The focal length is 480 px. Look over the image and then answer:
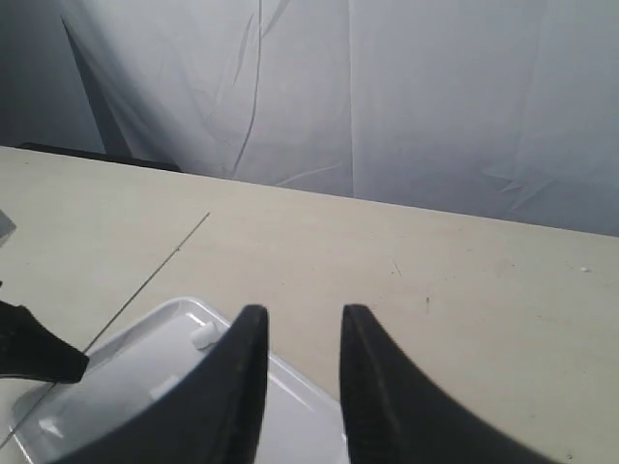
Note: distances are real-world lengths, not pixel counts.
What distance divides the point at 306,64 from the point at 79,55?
0.628 metres

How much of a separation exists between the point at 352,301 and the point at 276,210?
0.207 meters

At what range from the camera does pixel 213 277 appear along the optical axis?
1.806 ft

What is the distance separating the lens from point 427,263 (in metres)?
0.557

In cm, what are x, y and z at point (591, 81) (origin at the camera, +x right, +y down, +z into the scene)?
(35.1, -16.2, 59.6)

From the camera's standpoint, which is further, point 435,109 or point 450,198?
point 450,198

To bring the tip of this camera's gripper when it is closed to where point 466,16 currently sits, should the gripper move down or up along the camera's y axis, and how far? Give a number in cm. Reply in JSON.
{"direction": "up", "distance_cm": 28.1}

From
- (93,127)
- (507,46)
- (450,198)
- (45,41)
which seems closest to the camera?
(507,46)

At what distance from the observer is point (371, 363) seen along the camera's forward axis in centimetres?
8.8

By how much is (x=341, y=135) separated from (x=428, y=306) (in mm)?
369

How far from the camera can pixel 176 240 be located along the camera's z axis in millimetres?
616

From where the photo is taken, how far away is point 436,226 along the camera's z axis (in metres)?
0.617

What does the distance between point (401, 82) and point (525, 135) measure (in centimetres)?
18.7

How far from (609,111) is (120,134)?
1034 mm

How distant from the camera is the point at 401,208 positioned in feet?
2.156

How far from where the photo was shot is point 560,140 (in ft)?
2.132

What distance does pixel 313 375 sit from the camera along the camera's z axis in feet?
1.420

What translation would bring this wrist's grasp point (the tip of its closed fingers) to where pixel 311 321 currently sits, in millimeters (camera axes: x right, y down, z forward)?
(4, 80, 368)

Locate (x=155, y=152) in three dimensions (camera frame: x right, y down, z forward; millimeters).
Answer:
(-358, -140, 1120)

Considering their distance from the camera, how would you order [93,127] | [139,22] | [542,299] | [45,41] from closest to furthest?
[542,299] < [139,22] < [45,41] < [93,127]

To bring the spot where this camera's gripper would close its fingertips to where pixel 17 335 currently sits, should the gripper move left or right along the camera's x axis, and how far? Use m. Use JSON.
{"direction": "left", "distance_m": 0.184}

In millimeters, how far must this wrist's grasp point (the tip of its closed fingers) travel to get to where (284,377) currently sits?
326

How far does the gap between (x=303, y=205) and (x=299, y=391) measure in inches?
12.19

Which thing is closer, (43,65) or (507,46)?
(507,46)

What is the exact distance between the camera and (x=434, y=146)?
0.728 metres

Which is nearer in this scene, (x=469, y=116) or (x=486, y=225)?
(x=486, y=225)

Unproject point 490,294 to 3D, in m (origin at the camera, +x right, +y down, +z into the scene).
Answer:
(0.194, 0.087, 0.509)
